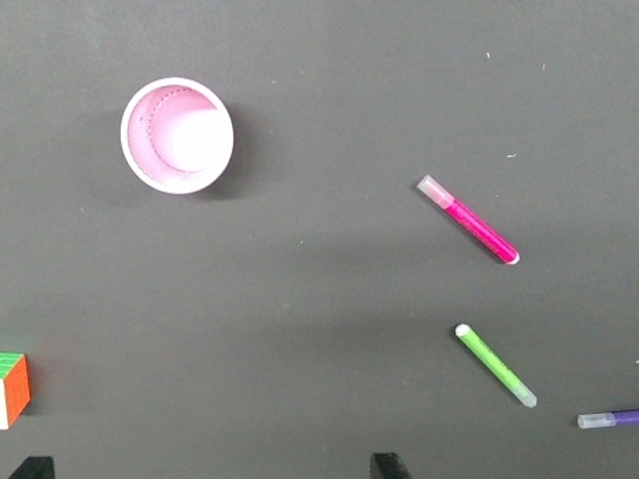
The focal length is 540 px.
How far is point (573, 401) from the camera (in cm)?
61.3
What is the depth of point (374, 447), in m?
0.634
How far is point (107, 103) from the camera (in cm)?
51.3
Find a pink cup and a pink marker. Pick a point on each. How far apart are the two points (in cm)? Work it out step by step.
Pink cup: at (175, 121), depth: about 50.9 cm
Pink marker: at (428, 186), depth: about 53.1 cm
Difference across the image: about 25.3 cm
Depth difference = 53.1 - 50.9 = 2.2 cm
Straight-line distance = sqrt(difference across the image^2 + depth difference^2) = sqrt(25.3^2 + 2.2^2) = 25.4 cm
